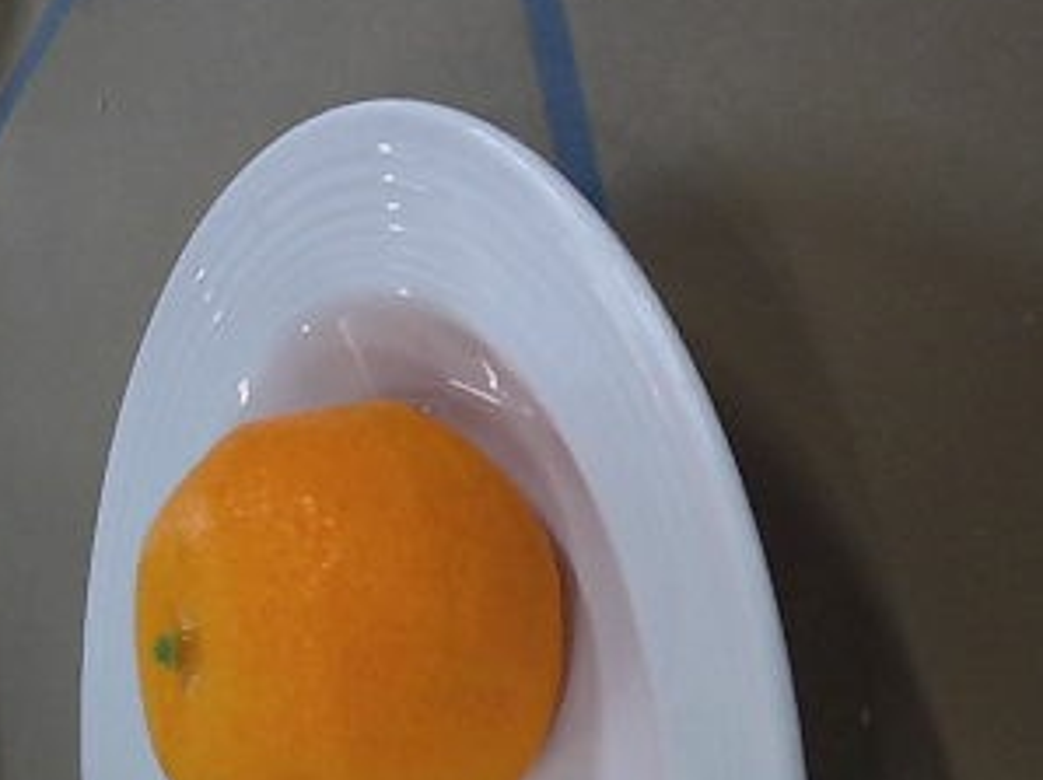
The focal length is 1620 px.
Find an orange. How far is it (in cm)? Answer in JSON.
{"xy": [351, 585], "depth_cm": 23.3}
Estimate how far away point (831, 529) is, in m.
0.221
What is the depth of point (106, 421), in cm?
44.9
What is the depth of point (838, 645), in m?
0.219
